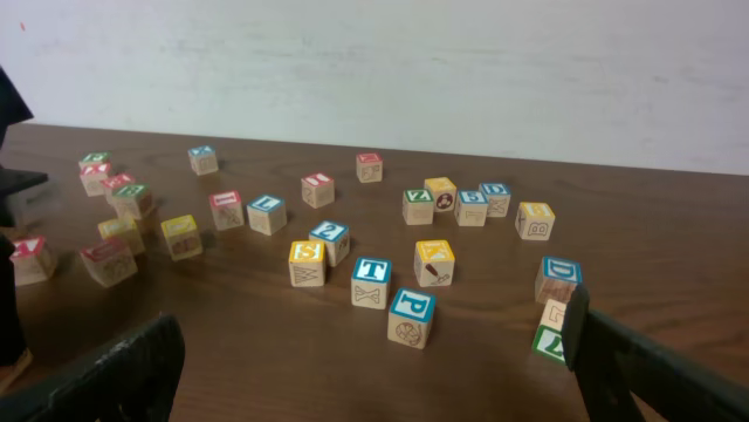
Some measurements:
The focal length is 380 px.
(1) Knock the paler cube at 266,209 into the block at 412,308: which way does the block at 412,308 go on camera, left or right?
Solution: Right
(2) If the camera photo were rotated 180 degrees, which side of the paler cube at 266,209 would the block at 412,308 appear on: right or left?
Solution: Left
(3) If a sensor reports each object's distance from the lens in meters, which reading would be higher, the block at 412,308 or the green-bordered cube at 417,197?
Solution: The green-bordered cube
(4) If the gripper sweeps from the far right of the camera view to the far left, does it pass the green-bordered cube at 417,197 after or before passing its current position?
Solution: Before
